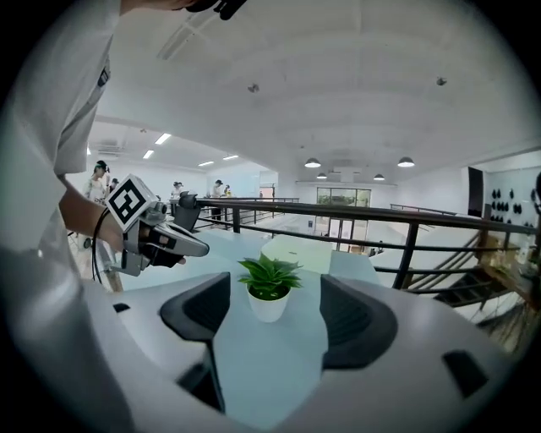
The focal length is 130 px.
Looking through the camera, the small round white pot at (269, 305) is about 0.25 m away.
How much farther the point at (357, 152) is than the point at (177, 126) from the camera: 2.99 m.
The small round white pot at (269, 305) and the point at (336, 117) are 4.48 m apart.
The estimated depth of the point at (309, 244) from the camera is 0.64 m.
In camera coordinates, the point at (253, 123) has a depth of 3.23 m.
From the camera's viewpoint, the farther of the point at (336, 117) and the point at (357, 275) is the point at (336, 117).
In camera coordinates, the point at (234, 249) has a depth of 0.70 m.
